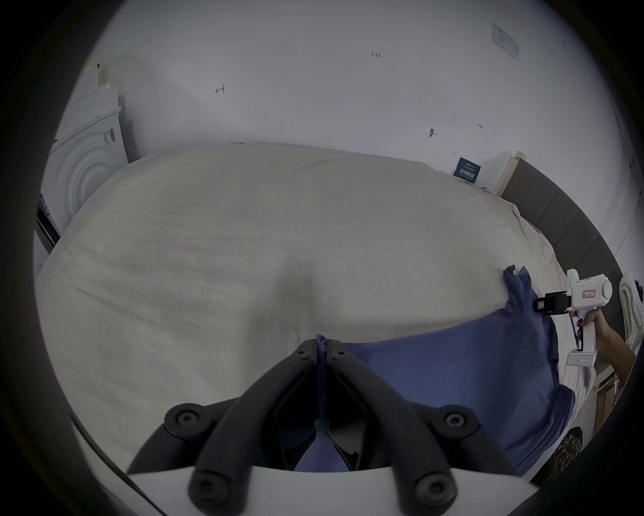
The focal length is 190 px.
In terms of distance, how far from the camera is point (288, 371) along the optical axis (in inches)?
2.95

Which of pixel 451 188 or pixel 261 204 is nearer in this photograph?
pixel 261 204

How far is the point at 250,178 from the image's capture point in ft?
1.37

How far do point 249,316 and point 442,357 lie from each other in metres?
0.23

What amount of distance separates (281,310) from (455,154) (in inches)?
42.58

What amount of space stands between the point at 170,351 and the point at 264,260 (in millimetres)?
170

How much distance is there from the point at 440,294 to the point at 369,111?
2.569ft

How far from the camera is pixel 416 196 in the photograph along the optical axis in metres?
0.48

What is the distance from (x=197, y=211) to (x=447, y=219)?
57.6cm

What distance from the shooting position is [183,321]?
0.584ft

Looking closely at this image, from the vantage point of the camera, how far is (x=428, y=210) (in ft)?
1.41

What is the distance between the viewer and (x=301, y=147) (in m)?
0.67

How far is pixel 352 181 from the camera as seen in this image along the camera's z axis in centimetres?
46.9

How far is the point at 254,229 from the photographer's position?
29.3 cm

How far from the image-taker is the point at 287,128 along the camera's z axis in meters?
0.70

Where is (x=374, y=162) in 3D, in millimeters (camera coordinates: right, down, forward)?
(195, -358, 635)

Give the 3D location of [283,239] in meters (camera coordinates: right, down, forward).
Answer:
(-0.060, -0.030, 0.286)

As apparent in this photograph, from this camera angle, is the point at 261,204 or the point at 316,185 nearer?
the point at 261,204

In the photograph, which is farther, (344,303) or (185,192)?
(185,192)

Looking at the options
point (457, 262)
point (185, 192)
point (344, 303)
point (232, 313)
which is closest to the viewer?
point (232, 313)

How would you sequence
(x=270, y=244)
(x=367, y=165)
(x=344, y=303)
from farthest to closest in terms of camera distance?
(x=367, y=165) > (x=270, y=244) > (x=344, y=303)

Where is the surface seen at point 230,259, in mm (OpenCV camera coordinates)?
(-130, 1, 247)

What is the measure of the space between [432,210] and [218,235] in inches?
19.24
